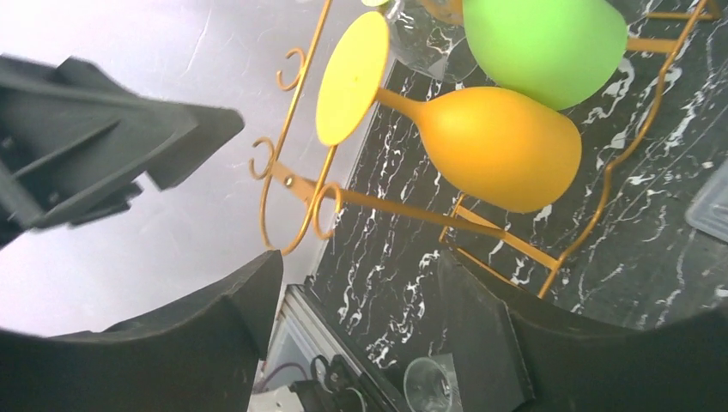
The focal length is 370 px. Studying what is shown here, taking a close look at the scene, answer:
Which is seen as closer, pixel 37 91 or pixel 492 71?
pixel 37 91

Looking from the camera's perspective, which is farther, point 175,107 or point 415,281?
point 415,281

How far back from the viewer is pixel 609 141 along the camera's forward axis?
41.2cm

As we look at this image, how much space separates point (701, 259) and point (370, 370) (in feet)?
1.577

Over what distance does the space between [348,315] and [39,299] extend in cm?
50.0

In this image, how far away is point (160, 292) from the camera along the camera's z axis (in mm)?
691

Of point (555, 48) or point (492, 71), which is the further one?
point (492, 71)

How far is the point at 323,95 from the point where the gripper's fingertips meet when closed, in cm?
12.8

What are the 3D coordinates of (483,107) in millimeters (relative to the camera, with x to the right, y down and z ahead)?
(74, -63, 230)

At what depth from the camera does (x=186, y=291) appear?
72.0 centimetres

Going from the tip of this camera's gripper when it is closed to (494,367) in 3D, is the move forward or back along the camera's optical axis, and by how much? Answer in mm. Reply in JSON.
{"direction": "back", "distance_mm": 64}

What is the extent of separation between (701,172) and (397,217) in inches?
15.57

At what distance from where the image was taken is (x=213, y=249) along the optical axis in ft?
2.354

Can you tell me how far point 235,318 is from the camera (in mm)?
94

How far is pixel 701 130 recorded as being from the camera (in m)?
0.355

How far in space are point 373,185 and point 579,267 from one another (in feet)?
1.246

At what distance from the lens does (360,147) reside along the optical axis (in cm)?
75.0

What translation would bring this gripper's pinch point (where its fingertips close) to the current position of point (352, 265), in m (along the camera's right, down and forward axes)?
(-0.016, 0.089, 0.564)

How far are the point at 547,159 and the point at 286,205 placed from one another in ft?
1.945

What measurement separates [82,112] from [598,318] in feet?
1.547

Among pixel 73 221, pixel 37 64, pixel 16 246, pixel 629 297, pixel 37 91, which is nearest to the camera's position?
pixel 37 91

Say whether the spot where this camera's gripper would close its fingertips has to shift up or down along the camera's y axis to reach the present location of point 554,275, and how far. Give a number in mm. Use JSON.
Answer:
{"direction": "down", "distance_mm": 51}

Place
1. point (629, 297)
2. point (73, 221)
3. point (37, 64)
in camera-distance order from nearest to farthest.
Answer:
point (73, 221) < point (37, 64) < point (629, 297)

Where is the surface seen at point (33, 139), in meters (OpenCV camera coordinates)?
(-0.154, -0.033, 0.171)

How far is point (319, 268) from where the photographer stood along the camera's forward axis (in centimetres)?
79.3

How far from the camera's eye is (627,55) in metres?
0.412

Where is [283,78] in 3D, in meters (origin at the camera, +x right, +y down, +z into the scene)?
(-0.145, -0.235, 0.664)
